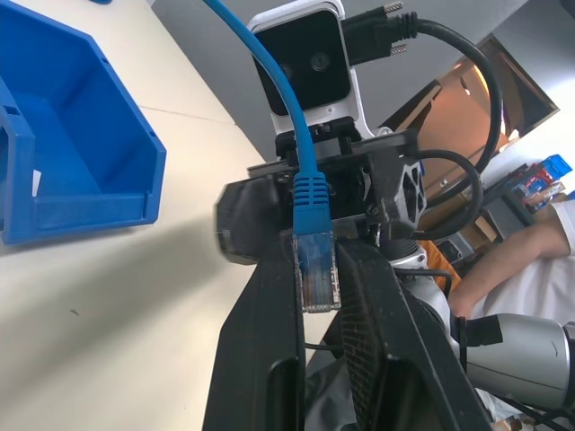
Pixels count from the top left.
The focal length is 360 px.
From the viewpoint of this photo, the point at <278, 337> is 6.3 centimetres away.
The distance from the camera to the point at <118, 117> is 30.9 centimetres.
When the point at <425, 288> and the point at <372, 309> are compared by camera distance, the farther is the point at <425, 288>.
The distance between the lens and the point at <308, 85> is 17.2 centimetres.
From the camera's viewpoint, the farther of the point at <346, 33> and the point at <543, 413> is the point at <543, 413>.
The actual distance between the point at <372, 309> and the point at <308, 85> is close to 13.3 centimetres.
